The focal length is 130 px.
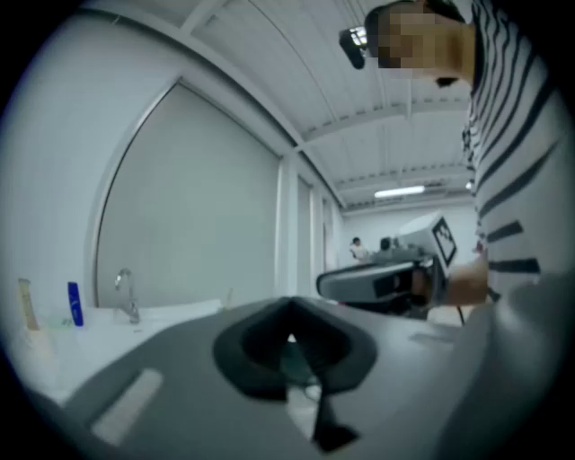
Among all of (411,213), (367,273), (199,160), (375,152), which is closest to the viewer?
(367,273)

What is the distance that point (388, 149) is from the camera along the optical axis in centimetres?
181.3

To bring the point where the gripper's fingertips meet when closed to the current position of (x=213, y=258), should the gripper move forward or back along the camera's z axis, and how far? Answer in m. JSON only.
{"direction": "forward", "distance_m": 0.832}

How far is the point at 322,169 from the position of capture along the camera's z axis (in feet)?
7.427

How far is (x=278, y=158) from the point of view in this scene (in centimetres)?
180.8

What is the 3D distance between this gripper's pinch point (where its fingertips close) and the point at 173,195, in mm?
1027

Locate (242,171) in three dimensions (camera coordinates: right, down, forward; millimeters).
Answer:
(-466, -590, 1254)

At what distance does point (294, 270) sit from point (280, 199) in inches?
35.18

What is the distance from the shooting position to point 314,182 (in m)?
2.552

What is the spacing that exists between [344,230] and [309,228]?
7.540 ft

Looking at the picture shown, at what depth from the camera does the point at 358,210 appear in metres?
3.847

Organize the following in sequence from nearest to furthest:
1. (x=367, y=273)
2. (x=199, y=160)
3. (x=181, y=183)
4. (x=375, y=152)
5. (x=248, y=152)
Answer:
(x=367, y=273), (x=181, y=183), (x=199, y=160), (x=248, y=152), (x=375, y=152)

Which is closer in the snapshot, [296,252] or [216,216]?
[216,216]

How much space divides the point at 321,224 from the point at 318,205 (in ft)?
1.221

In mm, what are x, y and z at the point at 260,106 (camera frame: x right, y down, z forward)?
(-331, -1474, 1266)

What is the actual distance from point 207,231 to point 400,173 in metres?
3.162

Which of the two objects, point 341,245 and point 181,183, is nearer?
point 181,183

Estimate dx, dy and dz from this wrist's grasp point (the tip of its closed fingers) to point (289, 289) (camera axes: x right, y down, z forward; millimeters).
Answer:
(3, 621, 1341)

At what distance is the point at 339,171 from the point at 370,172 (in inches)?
27.24

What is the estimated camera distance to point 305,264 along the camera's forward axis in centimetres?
219.6

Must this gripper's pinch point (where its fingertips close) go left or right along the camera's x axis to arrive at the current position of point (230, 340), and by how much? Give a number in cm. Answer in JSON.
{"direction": "left", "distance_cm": 3.6}

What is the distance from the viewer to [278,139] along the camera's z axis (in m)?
1.543

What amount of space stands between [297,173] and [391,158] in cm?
181.4

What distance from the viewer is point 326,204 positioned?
10.283 ft

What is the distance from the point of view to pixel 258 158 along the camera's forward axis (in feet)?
4.805

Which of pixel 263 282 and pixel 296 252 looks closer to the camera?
pixel 263 282

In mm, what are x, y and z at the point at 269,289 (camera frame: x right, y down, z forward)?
(-216, 656, 1405)
